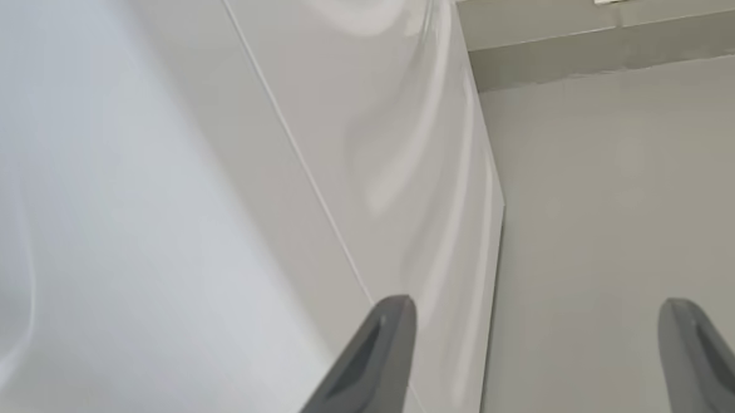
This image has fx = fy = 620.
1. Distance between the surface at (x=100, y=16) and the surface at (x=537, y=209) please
561 mm.
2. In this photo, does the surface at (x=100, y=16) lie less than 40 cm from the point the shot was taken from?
Yep.
